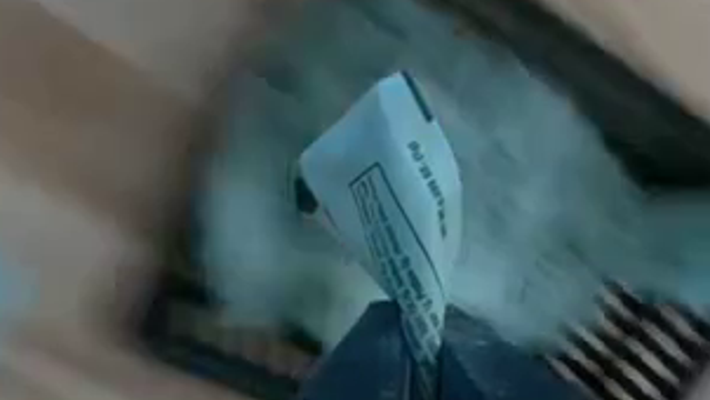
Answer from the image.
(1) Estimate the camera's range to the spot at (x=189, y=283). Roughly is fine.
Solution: 224 millimetres
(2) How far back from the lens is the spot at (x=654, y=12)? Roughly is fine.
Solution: 233 millimetres
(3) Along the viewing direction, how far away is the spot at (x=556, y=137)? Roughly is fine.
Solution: 206 millimetres
